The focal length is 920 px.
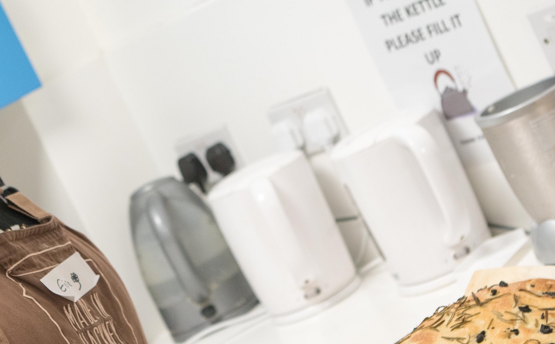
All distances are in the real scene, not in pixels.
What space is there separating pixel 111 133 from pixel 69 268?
92 cm

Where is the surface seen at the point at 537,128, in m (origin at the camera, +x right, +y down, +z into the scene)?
(0.37, -0.06, 1.33)

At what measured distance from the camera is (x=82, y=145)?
1899 mm

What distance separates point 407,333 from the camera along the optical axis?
1.33m

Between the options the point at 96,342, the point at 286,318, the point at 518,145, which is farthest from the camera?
the point at 286,318

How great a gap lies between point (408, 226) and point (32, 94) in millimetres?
847

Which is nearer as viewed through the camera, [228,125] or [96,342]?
[96,342]

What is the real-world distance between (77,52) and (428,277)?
90cm

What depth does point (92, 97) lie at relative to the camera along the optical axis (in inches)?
75.5

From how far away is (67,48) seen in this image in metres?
1.91

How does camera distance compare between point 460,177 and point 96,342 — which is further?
point 460,177

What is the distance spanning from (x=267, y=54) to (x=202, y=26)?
15cm

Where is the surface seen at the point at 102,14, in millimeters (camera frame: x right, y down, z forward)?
(-371, -333, 1948)

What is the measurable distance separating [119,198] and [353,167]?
640 mm

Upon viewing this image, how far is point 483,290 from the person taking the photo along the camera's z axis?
1.12 meters

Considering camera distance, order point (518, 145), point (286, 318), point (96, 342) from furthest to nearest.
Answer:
point (286, 318) → point (518, 145) → point (96, 342)

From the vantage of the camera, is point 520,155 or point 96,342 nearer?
point 96,342

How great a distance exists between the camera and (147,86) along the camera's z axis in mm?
1920

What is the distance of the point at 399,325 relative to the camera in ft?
4.60

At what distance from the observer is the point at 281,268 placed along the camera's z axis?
161cm

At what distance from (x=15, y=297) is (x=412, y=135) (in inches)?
28.9

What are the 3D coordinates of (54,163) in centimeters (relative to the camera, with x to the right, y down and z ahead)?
(-46, -2, 188)

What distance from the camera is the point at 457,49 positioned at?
5.00ft
